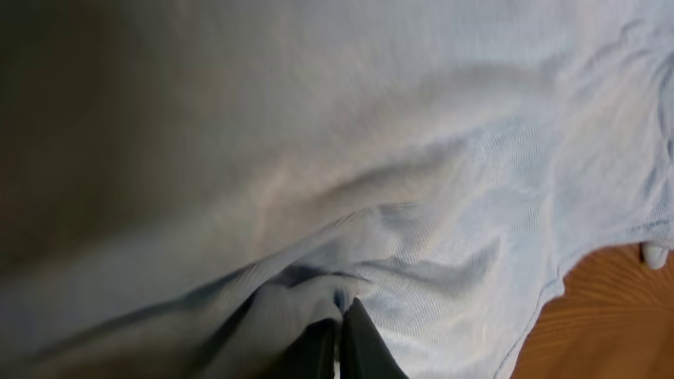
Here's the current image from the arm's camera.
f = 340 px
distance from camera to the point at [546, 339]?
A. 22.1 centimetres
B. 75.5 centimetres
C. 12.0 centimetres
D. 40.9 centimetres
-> A
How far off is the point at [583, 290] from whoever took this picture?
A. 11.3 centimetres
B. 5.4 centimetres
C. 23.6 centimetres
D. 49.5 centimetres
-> C
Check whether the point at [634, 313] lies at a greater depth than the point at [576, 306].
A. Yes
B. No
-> A
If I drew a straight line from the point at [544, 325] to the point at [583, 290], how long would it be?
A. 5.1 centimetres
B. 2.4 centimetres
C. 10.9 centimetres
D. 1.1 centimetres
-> A
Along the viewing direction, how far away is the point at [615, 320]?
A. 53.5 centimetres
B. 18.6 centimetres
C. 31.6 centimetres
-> C
